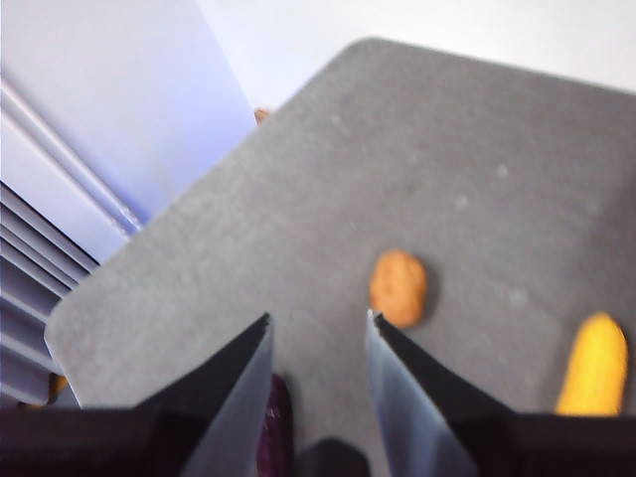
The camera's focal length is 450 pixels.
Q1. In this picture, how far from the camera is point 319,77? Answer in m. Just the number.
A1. 0.866

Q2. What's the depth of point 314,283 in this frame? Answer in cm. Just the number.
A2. 58.5

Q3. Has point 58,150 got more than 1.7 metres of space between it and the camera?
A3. no

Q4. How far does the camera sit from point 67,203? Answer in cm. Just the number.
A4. 124.3

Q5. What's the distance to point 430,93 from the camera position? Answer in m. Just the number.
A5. 0.742

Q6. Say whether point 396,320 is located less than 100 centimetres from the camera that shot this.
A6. yes

